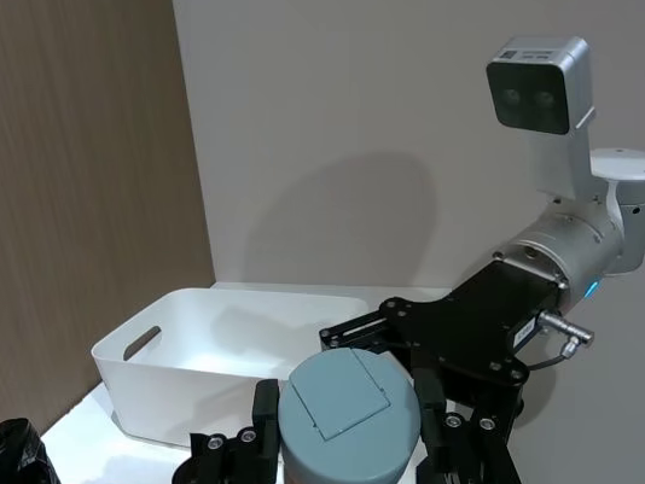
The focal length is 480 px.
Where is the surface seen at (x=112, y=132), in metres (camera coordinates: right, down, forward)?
(-0.309, -0.162, 0.701)

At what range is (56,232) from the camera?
60.4 centimetres

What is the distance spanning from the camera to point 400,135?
0.813m

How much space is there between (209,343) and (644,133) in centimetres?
73.6

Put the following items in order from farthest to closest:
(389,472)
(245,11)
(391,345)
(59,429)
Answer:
(245,11) > (59,429) > (391,345) > (389,472)

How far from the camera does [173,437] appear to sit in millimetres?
539

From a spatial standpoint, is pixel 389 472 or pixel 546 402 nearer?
pixel 389 472

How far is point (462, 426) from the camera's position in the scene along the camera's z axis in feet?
0.505

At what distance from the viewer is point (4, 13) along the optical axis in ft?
1.727

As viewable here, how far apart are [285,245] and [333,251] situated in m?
0.097

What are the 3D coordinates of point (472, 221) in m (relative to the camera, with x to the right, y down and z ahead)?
(0.264, -0.036, 0.832)

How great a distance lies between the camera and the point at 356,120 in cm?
82.2

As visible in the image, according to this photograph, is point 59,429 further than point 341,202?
No

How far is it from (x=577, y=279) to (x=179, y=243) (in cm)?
72.7

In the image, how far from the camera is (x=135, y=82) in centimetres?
74.7

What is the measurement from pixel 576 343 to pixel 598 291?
670 millimetres

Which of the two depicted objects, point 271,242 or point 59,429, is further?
point 271,242

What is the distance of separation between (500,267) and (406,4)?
0.595 metres

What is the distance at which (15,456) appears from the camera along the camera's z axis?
32.2cm

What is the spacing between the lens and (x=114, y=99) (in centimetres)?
70.2

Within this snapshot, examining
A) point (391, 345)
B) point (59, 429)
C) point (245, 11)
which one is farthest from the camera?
point (245, 11)

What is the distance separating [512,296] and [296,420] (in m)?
0.157

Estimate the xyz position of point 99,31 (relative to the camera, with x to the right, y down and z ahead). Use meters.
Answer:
(-0.315, -0.297, 0.668)
